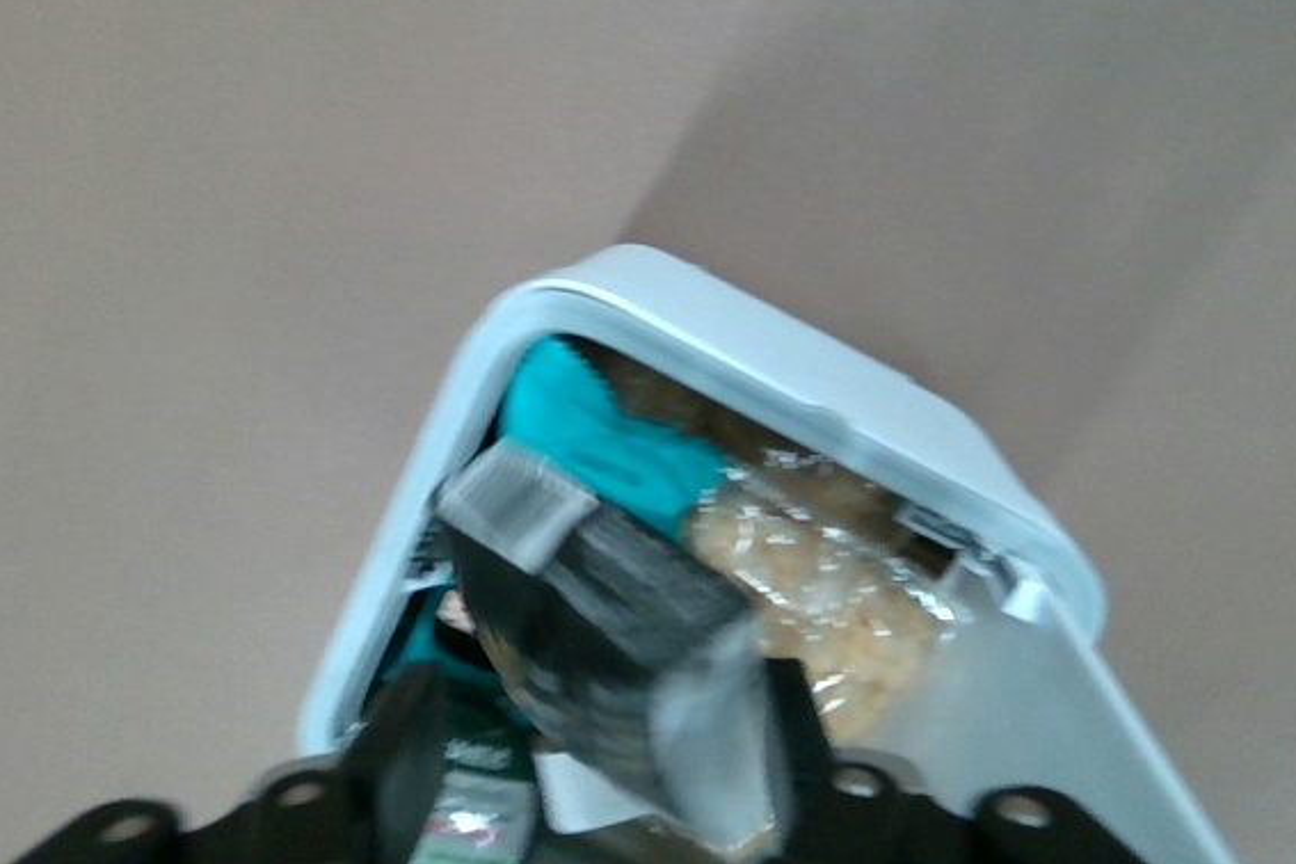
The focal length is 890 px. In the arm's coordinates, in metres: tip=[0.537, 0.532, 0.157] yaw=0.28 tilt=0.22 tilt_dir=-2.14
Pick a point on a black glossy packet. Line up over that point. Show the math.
Black glossy packet: pixel (609, 604)
Going straight down, the gripper lands at: (600, 698)
Offset right in the picture ≈ 0.003 m
Offset up in the picture ≈ 0.021 m
Picture right, in the arm's axes = (cos(yaw), sin(yaw)) = (cos(0.28), sin(0.28)) = (0.961, 0.276)
Picture up, in the arm's axes = (-sin(yaw), cos(yaw)) = (-0.276, 0.961)
Move = offset right · picture right + offset up · picture up = 0.003 · (0.961, 0.276) + 0.021 · (-0.276, 0.961) = (-0.003, 0.021) m
Goal = tip + move = (0.537, 0.532) + (-0.003, 0.021) = (0.534, 0.553) m
Length of the move = √((-0.003)² + 0.021²) = 0.021 m
Already lined up (within 0.02 m)? 0.021 ≥ 0.02, so no
